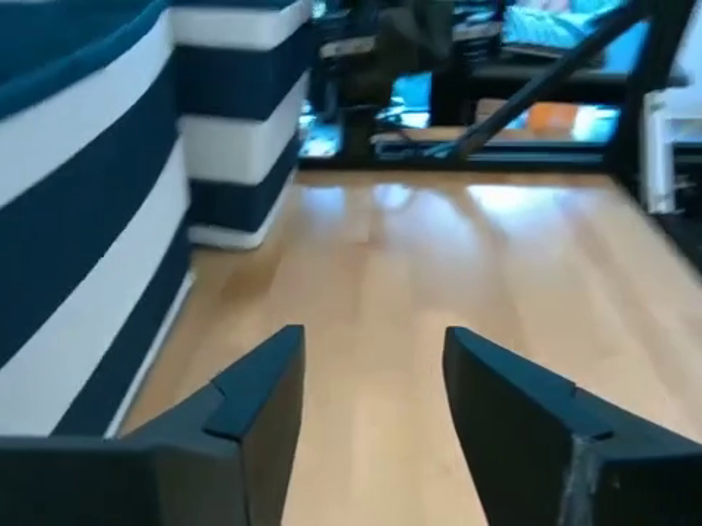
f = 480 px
the spot at (366, 209) depth estimate: 26 inches
range delta the spot at (578, 247) minus the spot at (70, 85): 15 inches
the spot at (641, 54) camera range: 24 inches
depth diff the spot at (413, 162) - the spot at (79, 152): 21 inches
Distance (the spot at (413, 162), the spot at (641, 54)): 12 inches
the spot at (493, 273) depth (from camera): 21 inches
